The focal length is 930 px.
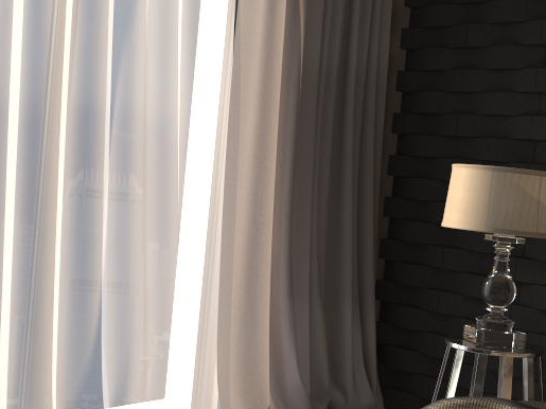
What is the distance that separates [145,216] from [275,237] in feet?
2.13

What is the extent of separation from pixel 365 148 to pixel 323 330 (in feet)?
2.91

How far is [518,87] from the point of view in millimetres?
3871

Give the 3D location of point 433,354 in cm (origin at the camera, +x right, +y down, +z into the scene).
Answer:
(72, 67, 412)

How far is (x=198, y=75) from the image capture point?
367cm

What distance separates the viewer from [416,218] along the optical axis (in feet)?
14.1

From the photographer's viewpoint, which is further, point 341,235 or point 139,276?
point 341,235

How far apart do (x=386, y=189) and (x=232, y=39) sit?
3.82ft

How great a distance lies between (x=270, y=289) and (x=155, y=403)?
68 centimetres

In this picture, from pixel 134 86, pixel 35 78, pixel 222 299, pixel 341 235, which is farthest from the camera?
pixel 341 235

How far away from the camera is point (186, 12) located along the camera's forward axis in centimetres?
364

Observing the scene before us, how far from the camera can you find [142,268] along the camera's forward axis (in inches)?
138

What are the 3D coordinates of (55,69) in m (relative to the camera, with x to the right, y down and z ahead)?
(-0.68, -0.43, 3.13)

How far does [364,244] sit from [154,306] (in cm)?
116

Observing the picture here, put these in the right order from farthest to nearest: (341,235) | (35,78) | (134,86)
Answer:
(341,235) > (134,86) > (35,78)

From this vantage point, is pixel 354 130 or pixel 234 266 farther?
pixel 354 130

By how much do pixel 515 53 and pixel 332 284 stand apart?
4.30 feet

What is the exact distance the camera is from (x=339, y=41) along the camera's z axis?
4.21m

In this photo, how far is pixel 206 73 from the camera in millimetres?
3673

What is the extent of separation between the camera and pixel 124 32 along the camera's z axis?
11.2 ft

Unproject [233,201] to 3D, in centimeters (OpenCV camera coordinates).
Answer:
(-15, -1, 383)

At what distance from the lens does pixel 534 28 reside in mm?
3814

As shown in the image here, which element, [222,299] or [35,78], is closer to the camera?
[35,78]
